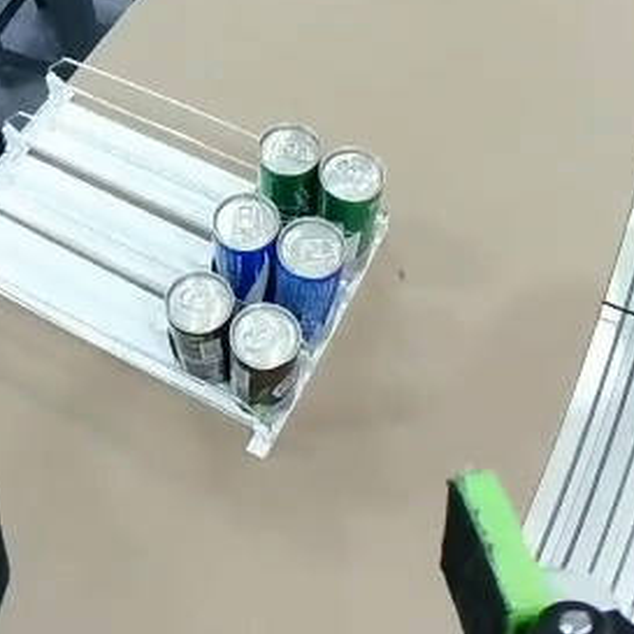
Q1. Given the dark can at (265,333), is the green can at (349,170) down or up from it in the picture?
A1. up

Q2. Does the dark can at (265,333) have a width above 0.08 m?
A2. nope

